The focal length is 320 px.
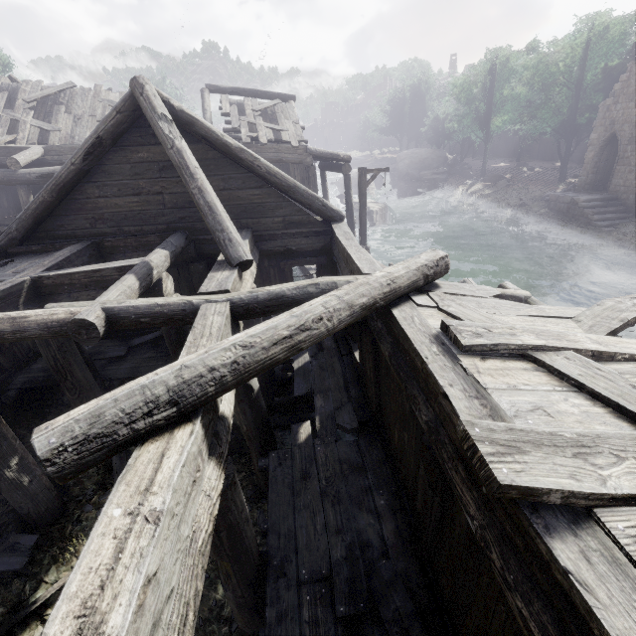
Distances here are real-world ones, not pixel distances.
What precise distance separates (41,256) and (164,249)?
136 inches

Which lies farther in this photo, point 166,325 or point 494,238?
point 494,238

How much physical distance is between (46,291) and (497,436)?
302 inches

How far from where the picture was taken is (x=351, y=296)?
3557 millimetres

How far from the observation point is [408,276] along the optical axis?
4.09 m

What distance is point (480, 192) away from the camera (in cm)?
3331

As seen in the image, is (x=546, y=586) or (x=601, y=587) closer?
(x=601, y=587)

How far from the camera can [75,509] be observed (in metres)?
6.41

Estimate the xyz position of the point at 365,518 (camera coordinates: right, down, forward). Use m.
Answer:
(0.70, 2.98, 4.73)

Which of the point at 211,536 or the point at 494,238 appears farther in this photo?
the point at 494,238

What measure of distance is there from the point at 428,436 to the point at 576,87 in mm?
37204

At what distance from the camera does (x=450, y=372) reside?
295 centimetres

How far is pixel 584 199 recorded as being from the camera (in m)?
22.1

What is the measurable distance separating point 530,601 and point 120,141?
9.75 metres

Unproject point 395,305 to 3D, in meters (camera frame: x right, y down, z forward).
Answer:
(0.98, -0.16, 4.06)

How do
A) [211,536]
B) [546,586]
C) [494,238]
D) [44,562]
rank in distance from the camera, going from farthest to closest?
1. [494,238]
2. [44,562]
3. [211,536]
4. [546,586]

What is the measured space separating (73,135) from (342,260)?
15.5 meters

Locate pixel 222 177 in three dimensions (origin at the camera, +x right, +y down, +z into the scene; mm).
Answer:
(-2356, -3455, 7812)

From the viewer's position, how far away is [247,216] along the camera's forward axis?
27.2 ft

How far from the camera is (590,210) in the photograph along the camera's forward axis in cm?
2172

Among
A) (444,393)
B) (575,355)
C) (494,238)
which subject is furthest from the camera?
(494,238)

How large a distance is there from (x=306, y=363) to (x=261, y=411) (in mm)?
2512

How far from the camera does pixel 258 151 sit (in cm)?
1554
